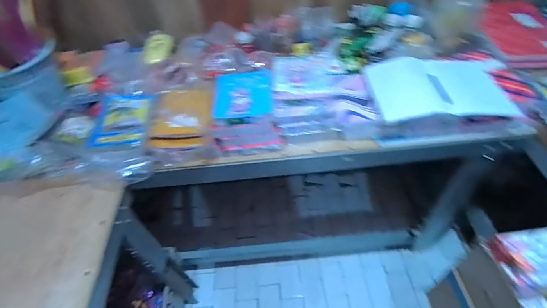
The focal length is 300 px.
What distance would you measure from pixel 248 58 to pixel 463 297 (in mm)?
893

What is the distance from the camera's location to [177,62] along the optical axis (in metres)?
1.090

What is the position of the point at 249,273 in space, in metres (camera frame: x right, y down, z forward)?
(-0.113, 0.549, 1.402)

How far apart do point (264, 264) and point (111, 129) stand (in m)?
0.935

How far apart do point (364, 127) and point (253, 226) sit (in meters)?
0.986

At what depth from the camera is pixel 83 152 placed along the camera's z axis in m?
0.795

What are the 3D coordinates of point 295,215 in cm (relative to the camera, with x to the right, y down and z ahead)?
(11.8, 32.9, 162.5)

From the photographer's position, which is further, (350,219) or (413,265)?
(350,219)

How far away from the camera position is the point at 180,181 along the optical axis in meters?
0.913

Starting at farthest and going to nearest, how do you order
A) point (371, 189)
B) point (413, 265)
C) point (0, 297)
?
point (371, 189) > point (413, 265) > point (0, 297)

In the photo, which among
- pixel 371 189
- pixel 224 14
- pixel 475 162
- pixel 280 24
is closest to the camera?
pixel 475 162

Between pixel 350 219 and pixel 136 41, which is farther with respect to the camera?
pixel 350 219

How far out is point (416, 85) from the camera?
2.814 ft

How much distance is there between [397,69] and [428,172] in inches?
27.28

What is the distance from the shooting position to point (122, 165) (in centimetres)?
77.7

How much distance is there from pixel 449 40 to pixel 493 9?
35.6 cm

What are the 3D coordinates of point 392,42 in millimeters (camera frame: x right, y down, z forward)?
(398, -373, 1019)

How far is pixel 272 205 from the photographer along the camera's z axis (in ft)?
5.390

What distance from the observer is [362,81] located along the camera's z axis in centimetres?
89.3

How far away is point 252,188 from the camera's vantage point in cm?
164.2

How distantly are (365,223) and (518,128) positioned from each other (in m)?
0.872

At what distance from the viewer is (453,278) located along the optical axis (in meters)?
0.740
